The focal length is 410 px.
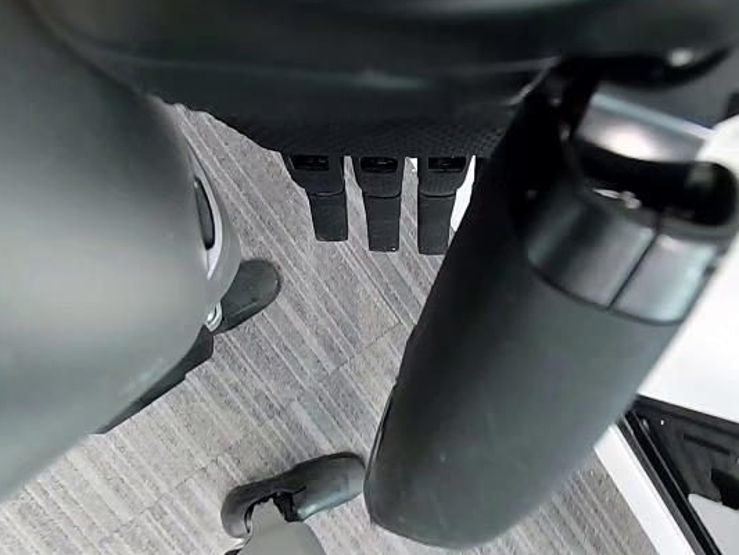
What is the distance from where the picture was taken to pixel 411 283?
638mm

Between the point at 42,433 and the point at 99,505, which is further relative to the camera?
the point at 99,505

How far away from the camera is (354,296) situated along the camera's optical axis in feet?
2.055

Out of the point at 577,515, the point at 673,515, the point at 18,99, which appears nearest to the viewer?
the point at 18,99

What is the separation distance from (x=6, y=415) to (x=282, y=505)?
56.7cm

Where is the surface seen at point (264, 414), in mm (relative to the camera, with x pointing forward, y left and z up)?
(615, 149, -196)

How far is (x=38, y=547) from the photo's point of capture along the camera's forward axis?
0.593 metres

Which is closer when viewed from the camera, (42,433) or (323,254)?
(42,433)

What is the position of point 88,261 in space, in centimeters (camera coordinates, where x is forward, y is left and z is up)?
(8.4, 5.2, 0.3)

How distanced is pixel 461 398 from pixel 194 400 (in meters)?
0.614

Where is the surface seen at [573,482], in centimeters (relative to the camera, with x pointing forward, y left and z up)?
(70.1, -36.1, -36.3)

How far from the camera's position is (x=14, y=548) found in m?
0.589

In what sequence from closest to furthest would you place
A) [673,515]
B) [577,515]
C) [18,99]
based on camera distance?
[18,99] → [673,515] → [577,515]

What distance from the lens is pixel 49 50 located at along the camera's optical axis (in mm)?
73

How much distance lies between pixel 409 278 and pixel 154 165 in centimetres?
55.3

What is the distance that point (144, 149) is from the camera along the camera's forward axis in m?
0.093

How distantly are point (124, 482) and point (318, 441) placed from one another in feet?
0.860

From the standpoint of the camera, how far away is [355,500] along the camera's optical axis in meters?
0.629

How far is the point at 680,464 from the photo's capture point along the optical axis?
0.451 m

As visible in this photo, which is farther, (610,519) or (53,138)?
(610,519)

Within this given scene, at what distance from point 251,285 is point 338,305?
0.125 meters

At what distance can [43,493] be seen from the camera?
1.946 feet

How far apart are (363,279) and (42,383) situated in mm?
550
